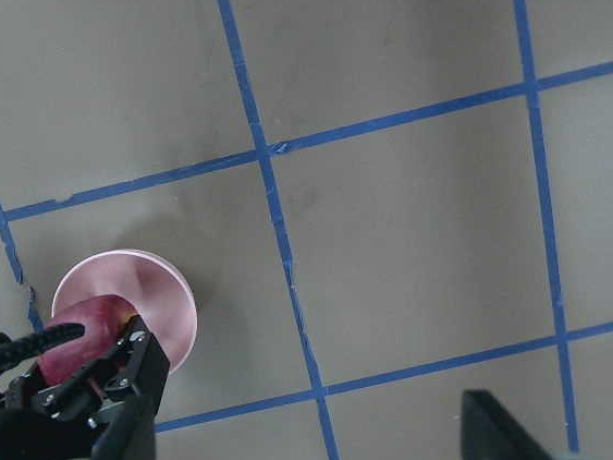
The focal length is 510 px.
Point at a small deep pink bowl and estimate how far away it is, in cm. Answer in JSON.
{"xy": [139, 276], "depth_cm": 45.6}
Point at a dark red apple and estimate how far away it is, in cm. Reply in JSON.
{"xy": [103, 314], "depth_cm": 35.5}
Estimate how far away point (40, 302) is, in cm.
47.1
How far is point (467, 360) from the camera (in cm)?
48.3
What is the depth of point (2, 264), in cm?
46.3
